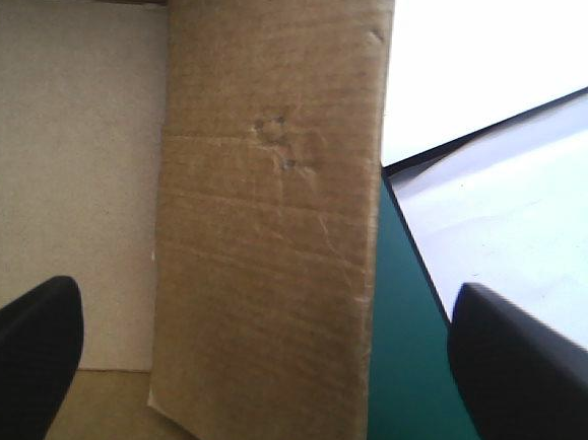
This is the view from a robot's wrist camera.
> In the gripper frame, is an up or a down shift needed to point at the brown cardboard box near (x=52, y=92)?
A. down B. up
B.
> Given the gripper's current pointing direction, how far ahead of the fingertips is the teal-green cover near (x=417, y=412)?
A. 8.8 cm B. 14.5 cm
A.
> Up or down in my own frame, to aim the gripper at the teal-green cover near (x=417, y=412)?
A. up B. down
B.
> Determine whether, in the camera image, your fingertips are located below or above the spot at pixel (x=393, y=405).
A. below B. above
B.
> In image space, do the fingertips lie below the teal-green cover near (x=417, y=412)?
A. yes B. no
B.
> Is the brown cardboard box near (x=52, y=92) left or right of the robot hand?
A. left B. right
A.
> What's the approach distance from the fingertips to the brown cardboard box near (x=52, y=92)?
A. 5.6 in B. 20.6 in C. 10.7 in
A.
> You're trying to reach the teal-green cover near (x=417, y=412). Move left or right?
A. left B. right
B.
